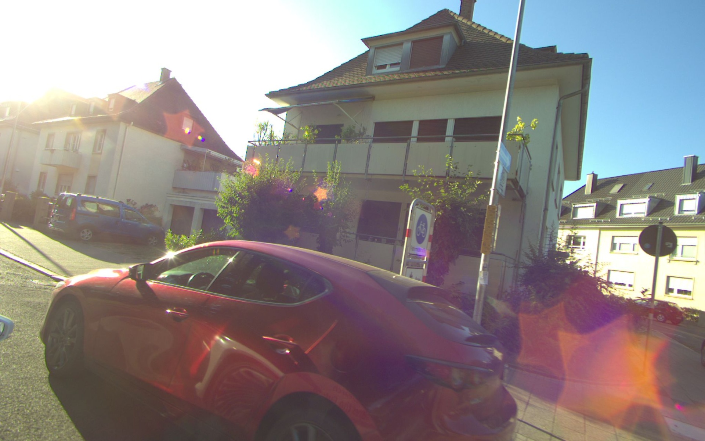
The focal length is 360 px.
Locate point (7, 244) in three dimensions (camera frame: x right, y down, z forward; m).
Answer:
(-11.03, 0.45, 11.54)

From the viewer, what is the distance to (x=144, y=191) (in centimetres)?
2490

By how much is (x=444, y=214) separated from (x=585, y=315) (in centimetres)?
315

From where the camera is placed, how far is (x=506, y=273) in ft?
28.8

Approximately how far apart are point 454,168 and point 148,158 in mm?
23159

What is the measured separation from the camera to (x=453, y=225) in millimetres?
7907

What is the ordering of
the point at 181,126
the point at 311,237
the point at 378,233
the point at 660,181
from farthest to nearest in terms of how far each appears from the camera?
the point at 660,181
the point at 181,126
the point at 378,233
the point at 311,237

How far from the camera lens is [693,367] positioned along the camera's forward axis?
8.75 meters

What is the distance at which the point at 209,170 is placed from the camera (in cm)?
2900

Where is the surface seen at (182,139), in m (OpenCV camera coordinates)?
(-12.55, -6.40, 26.52)

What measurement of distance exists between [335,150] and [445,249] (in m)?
4.83

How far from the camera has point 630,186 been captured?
37831 millimetres

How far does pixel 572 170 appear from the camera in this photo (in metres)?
18.1

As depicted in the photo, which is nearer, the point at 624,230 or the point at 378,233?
the point at 378,233

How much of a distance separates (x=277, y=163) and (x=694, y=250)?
111 feet

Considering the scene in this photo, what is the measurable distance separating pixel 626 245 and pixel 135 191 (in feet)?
135

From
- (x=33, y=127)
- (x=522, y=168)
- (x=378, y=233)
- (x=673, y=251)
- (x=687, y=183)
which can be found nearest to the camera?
(x=673, y=251)

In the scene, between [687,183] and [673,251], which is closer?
[673,251]

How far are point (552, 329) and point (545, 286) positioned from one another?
77cm

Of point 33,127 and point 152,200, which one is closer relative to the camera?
point 152,200

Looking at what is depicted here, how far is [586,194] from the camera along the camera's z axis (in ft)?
138

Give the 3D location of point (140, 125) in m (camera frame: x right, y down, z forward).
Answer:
(-14.03, -6.57, 23.74)

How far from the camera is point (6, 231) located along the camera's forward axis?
15.0m
